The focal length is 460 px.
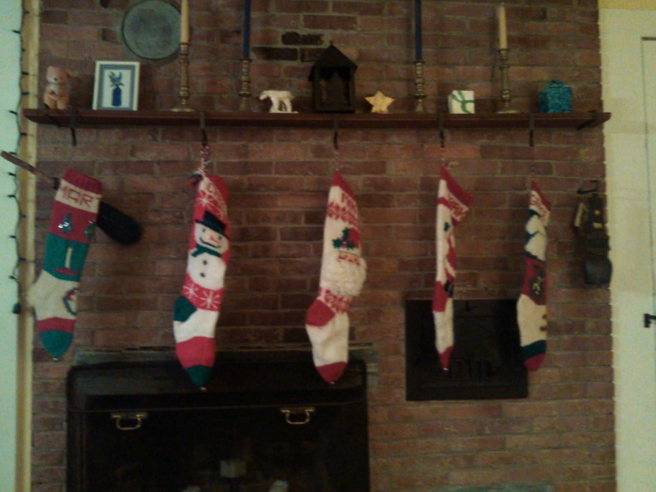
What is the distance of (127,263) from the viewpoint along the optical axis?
1658 mm

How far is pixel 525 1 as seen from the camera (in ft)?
5.97

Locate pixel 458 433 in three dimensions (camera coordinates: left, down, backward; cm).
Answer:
(-49, 70, -171)

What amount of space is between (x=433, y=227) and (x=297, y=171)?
0.55 meters

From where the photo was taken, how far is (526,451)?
1.73m

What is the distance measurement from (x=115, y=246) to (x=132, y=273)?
12 cm

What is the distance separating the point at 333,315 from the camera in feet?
4.83

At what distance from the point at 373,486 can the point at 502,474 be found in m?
0.49

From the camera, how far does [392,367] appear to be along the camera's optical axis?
171 cm

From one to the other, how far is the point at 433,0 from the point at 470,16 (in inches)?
6.2

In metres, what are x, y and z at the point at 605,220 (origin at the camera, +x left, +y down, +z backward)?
(-1.06, -0.10, -1.74)

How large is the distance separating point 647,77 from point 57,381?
2.56m

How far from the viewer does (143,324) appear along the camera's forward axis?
5.41ft

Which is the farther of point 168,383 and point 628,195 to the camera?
point 628,195

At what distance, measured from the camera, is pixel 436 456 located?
5.59 feet

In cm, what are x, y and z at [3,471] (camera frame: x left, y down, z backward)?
(114, 79, -160)

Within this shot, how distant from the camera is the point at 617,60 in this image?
6.05ft

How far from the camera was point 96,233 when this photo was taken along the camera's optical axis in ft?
5.44

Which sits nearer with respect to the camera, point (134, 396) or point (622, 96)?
point (134, 396)

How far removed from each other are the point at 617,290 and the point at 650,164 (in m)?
0.53
